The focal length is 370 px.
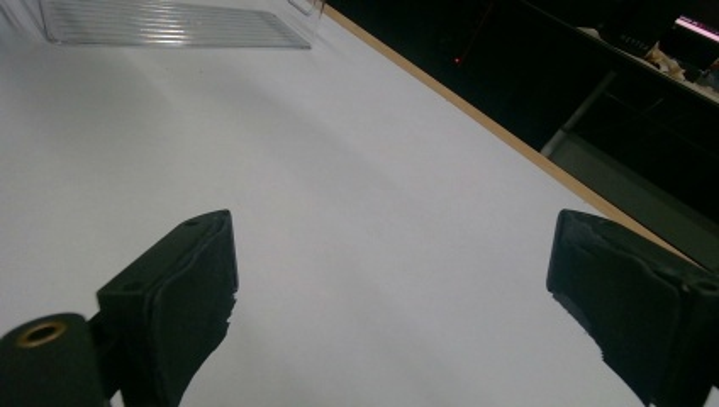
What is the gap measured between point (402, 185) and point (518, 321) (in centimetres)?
12.8

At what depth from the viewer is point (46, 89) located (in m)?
0.232

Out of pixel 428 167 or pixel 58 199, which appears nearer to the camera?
pixel 58 199

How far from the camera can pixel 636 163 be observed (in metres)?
1.473

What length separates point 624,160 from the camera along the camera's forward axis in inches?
58.80

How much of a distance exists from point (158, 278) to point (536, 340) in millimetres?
231

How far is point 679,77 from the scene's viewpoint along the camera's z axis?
98.6 cm

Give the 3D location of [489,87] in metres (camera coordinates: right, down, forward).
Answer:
(0.625, -0.556, 1.764)

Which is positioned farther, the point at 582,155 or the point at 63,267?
the point at 582,155

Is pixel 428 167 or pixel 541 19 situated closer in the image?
pixel 428 167

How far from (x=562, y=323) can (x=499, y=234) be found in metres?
0.078

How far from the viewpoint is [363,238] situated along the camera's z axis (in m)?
0.237

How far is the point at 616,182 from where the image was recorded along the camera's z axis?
4.919ft

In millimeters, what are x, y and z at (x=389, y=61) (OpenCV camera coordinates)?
(41, -191, 499)

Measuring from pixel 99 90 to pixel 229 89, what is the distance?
93mm

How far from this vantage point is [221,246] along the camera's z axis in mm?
82

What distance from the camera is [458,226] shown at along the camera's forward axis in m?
0.283

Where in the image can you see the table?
(509, 141)
